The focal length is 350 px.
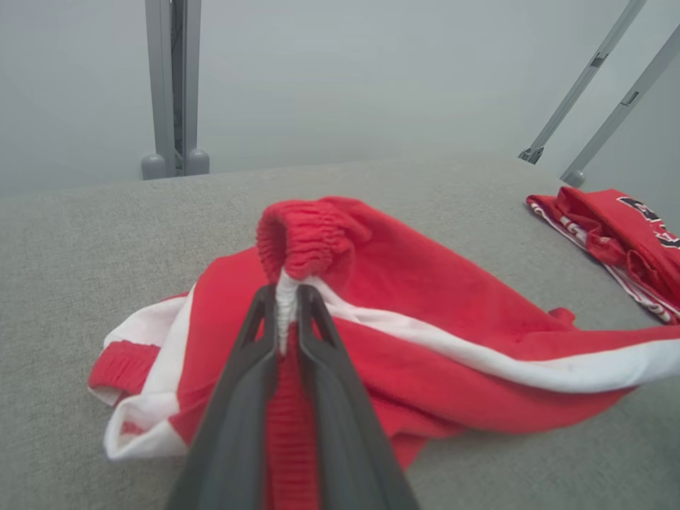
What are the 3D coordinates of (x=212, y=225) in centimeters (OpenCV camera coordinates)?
(-10.2, -2.4, 27.3)

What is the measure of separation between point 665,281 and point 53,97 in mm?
732

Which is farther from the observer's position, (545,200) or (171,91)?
(171,91)

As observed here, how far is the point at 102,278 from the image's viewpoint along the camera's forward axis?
0.20 m

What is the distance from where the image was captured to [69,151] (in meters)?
0.47

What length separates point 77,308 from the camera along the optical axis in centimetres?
18.4

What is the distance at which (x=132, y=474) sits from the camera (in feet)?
0.44

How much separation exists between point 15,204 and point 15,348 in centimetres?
15.4

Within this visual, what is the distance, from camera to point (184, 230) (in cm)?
26.1

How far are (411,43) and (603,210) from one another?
461mm

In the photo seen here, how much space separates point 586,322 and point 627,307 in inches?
3.00

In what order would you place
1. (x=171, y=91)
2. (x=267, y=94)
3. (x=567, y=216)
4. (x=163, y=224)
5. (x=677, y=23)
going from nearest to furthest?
(x=163, y=224)
(x=567, y=216)
(x=171, y=91)
(x=267, y=94)
(x=677, y=23)

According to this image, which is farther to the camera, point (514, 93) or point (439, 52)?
point (514, 93)

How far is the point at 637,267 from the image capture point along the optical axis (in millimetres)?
367

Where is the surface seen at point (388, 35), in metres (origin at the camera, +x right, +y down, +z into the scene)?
(0.085, -0.387, 0.635)

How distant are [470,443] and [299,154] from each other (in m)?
0.62

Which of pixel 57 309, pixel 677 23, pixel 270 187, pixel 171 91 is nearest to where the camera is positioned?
pixel 57 309

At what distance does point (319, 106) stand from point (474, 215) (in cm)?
40.3

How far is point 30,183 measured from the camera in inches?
18.41

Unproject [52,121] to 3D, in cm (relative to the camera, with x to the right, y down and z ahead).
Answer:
(-39.7, -18.8, 43.5)

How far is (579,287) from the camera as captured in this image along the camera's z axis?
341 mm

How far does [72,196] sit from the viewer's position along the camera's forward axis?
0.27 meters

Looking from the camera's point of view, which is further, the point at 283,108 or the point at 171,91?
the point at 283,108
